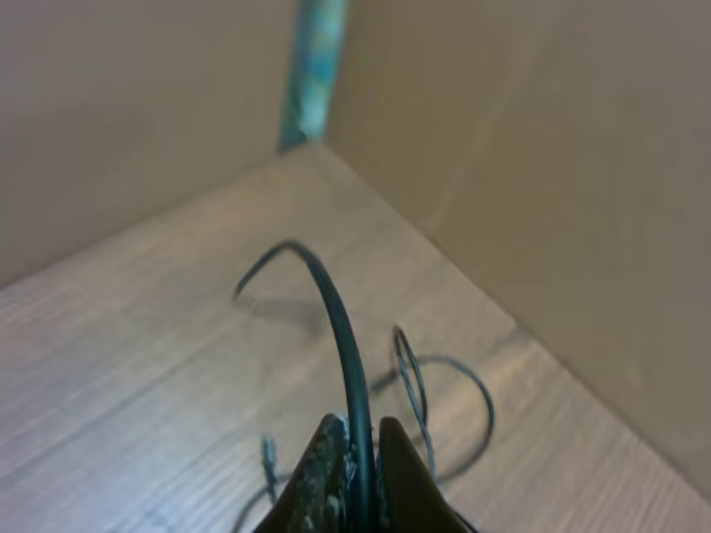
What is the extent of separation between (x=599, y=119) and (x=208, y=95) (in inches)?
14.83

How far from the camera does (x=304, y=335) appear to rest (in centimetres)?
52.1

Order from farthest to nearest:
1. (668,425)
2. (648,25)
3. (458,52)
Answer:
(668,425) → (458,52) → (648,25)

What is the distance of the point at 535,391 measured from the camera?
54.0 cm

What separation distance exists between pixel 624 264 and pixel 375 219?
30.0 centimetres

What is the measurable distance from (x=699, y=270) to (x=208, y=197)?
523 millimetres

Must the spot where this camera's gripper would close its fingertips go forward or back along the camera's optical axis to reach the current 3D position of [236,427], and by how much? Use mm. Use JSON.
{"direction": "forward", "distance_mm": 362}

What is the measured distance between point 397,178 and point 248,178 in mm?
193

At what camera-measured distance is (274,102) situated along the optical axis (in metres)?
0.581

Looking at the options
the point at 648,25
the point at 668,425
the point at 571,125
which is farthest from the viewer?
the point at 668,425

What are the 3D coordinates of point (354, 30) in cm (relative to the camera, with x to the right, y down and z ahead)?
(-0.1, -27.1, 54.7)

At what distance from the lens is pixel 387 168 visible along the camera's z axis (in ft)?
2.047

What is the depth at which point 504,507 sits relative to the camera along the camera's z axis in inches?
18.26

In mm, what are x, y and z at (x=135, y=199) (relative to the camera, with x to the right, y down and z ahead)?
(-239, -74, 531)

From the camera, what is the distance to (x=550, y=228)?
0.491 metres

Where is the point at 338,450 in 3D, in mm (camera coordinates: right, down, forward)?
(-3, 29, 77)

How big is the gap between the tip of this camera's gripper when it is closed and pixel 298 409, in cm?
40.1

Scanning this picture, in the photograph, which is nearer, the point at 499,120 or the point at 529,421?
the point at 499,120

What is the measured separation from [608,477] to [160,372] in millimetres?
475

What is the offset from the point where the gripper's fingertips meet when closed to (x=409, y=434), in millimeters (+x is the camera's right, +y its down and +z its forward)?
(52, 136, 390)

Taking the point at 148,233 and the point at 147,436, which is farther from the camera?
the point at 148,233

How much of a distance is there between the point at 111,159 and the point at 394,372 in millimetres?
357

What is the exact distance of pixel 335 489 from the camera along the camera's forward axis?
6.6 centimetres

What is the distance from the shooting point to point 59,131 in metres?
0.411

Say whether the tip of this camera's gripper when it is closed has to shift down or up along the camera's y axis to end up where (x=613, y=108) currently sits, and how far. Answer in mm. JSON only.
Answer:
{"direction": "up", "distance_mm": 165}

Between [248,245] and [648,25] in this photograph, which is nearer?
[648,25]

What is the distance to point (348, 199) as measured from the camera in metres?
0.641
